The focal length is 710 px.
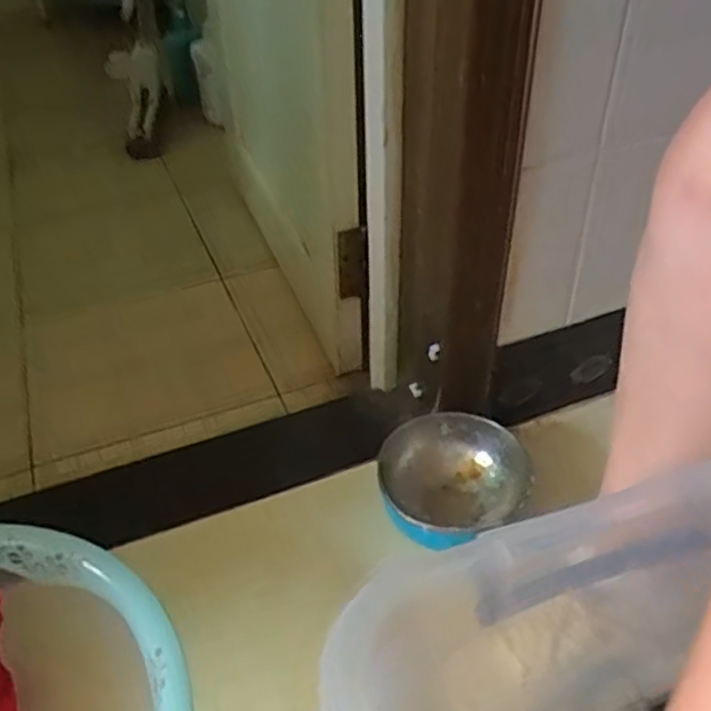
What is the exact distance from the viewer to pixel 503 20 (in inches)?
20.84

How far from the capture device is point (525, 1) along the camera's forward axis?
0.53m

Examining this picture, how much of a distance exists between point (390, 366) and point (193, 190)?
801mm

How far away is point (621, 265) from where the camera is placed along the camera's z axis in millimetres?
747

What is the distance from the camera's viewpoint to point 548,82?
0.58 m

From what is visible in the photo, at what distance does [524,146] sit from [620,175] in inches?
4.98

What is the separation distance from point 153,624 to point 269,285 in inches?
26.97

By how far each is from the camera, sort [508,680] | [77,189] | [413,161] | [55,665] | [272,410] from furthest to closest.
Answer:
[77,189], [272,410], [413,161], [55,665], [508,680]

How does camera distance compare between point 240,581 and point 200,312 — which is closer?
point 240,581

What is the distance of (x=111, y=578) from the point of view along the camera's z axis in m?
0.54

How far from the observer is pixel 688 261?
0.39 m

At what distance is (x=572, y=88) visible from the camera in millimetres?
594

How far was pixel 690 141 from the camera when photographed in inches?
14.72

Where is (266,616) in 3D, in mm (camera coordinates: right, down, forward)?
(-84, 246, 670)

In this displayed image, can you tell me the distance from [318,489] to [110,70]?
1602 mm

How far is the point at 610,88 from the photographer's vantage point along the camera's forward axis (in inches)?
24.04

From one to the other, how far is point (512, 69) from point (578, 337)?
0.32 m

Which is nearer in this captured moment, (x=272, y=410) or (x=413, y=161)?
(x=413, y=161)

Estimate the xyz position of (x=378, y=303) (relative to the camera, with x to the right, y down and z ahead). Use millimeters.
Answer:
(27, -59, 809)

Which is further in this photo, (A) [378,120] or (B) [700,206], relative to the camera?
(A) [378,120]

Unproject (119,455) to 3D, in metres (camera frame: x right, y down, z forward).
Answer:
(-0.266, 0.113, 0.801)

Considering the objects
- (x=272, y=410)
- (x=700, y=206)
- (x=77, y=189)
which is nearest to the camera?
(x=700, y=206)

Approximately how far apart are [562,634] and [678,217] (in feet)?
1.04
